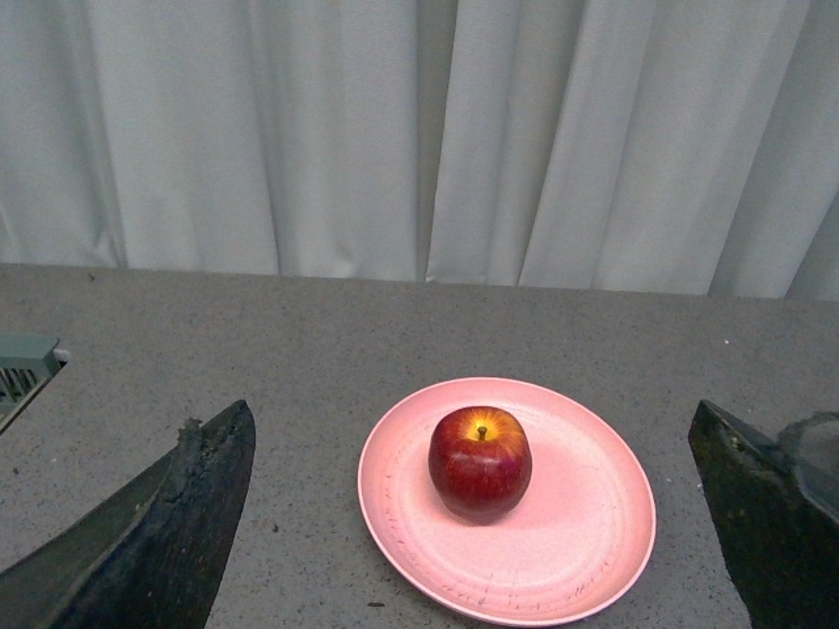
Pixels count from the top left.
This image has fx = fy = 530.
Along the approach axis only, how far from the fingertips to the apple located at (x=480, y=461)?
18.7 cm

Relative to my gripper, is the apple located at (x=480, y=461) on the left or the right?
right

